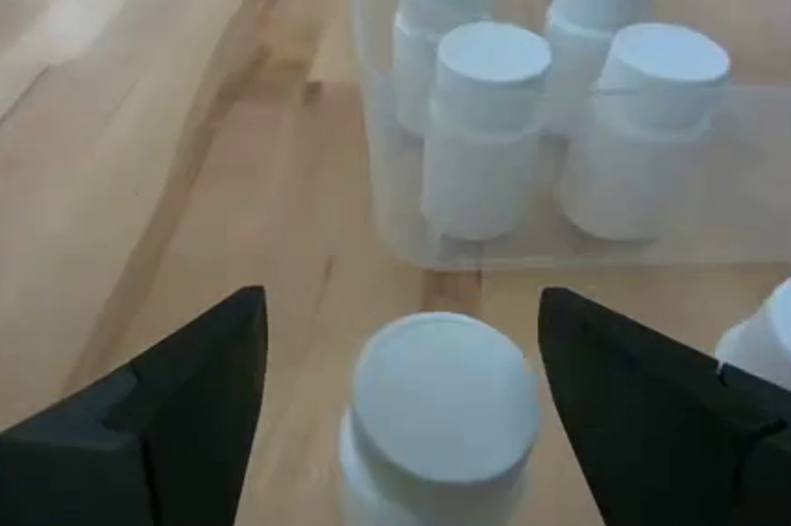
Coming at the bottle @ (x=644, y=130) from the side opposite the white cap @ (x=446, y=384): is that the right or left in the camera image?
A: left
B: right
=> B
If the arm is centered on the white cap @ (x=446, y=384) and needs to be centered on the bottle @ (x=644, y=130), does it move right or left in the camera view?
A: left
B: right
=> B
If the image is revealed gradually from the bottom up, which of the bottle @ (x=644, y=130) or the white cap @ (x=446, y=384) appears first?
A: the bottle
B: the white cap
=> B
